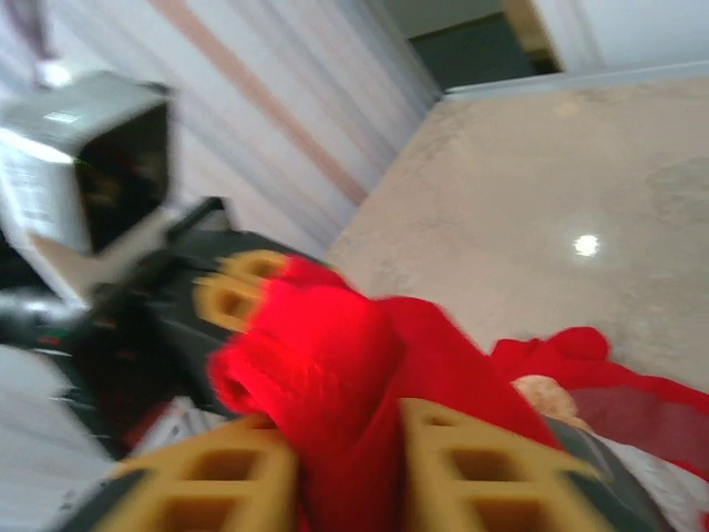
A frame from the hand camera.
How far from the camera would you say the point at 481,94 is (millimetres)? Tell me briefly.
753 mm, roughly.
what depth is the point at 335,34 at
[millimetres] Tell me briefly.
About 765 mm.
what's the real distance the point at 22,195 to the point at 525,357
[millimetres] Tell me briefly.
Around 396 mm, point to point.
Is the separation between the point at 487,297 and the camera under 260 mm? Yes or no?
No.
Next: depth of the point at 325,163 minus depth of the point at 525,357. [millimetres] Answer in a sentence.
My estimate is 414 mm.
